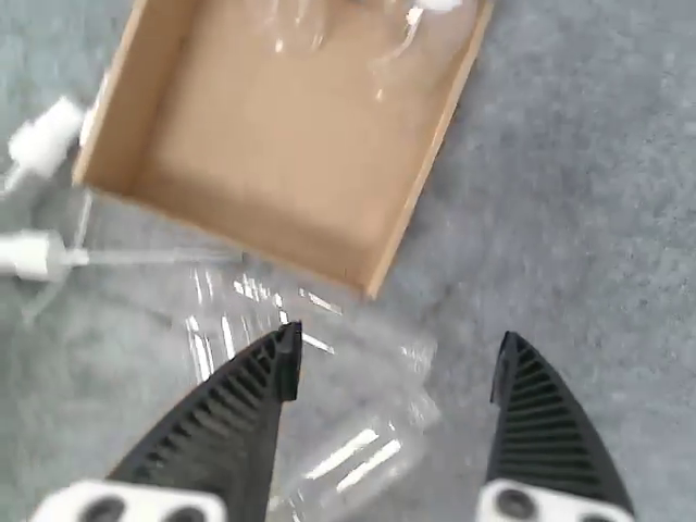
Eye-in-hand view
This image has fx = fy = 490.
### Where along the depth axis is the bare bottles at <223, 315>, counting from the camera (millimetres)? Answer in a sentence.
The bare bottles at <223, 315> lies at roughly 283 millimetres from the camera.

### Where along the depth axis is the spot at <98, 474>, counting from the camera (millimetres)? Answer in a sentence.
The spot at <98, 474> lies at roughly 277 millimetres from the camera.

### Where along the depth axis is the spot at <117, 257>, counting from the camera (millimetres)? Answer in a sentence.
The spot at <117, 257> lies at roughly 281 millimetres from the camera.

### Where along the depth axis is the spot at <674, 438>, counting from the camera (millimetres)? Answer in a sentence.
The spot at <674, 438> lies at roughly 295 millimetres from the camera.

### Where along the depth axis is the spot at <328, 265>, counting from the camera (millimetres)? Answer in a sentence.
The spot at <328, 265> lies at roughly 287 millimetres from the camera.

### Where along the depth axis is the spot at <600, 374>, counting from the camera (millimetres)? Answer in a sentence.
The spot at <600, 374> lies at roughly 291 millimetres from the camera.

